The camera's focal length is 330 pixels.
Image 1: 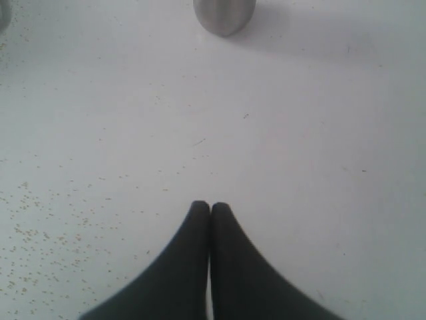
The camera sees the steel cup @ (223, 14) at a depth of 37.5 centimeters.
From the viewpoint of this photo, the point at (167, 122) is 37.5 centimeters away.
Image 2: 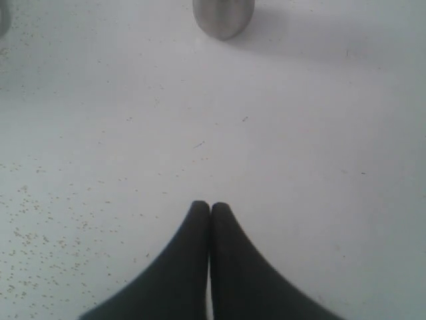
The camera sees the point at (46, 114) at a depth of 37.7 centimeters.
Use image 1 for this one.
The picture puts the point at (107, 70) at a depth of 39.6 centimeters.
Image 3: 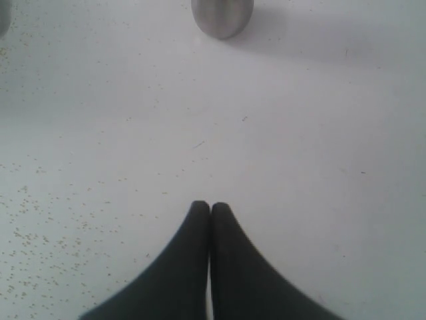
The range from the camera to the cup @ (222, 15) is 37.4 centimeters.
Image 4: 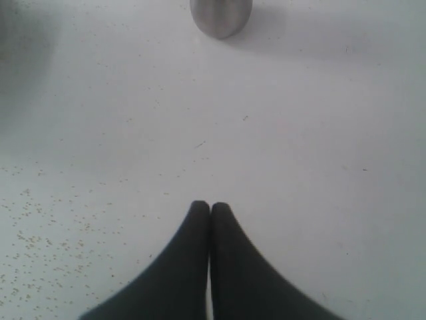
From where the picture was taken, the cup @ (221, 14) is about 37.4 centimeters away.
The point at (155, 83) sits 39.5 centimeters from the camera.
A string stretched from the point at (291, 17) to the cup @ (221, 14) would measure 11.0 centimeters.
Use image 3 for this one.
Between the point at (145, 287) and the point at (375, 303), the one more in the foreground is the point at (145, 287).
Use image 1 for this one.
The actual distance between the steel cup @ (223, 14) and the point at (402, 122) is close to 24.0 centimeters.
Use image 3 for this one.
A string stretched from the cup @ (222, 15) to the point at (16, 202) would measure 29.9 centimeters.
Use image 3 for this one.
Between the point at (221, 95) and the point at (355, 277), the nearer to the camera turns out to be the point at (355, 277).
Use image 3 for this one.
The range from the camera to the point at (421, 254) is 33.1 centimeters.
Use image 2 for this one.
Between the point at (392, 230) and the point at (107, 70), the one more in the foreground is the point at (392, 230).
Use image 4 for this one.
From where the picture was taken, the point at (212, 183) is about 35.4 centimeters away.
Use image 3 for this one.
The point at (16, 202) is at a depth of 34.3 centimeters.
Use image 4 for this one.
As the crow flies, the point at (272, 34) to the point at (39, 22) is 29.8 centimeters.
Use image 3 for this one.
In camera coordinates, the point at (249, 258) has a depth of 8.1 centimeters.
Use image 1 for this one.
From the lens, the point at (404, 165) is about 36.3 centimeters away.
